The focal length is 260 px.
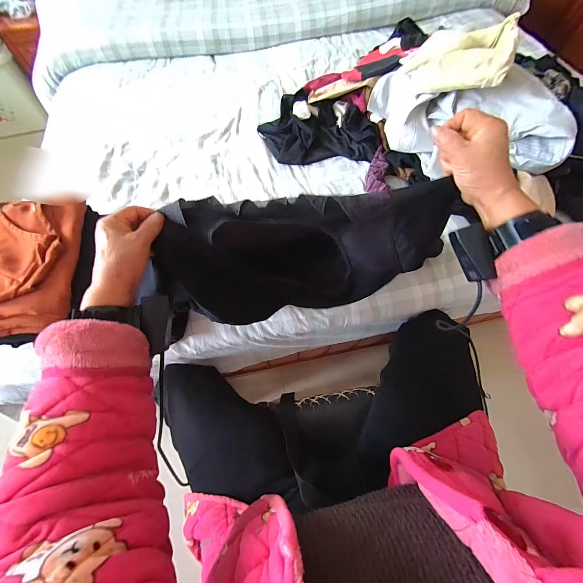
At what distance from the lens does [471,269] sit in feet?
1.07

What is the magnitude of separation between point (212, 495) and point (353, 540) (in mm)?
305

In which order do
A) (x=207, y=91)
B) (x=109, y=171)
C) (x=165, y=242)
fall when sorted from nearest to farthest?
(x=165, y=242)
(x=109, y=171)
(x=207, y=91)

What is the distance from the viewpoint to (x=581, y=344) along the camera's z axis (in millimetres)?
247

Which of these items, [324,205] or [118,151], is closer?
[324,205]

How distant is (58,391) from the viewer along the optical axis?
22.1 cm

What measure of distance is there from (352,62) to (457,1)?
0.62m

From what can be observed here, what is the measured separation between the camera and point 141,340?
275 millimetres

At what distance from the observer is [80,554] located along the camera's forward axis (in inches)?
6.47

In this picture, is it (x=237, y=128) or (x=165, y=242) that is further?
(x=237, y=128)

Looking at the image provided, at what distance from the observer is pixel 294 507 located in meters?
0.35

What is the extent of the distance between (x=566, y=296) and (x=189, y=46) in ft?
4.57

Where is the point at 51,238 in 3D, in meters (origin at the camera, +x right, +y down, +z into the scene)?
(-0.438, -0.096, 0.463)

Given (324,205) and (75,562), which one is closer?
(75,562)

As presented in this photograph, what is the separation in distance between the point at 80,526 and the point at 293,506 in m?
0.26

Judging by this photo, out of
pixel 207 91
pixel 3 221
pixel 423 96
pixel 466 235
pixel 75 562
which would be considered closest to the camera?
pixel 75 562

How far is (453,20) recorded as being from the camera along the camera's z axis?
1119 millimetres

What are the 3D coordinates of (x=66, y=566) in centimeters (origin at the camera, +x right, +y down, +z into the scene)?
(-14.0, 17.2, 15.8)

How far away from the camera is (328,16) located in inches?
40.91

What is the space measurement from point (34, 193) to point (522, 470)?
1.27 meters

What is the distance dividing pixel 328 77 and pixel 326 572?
108.5 centimetres

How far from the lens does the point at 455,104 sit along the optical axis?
59.4cm

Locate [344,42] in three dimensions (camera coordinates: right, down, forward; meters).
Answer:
(0.214, -1.010, 1.059)
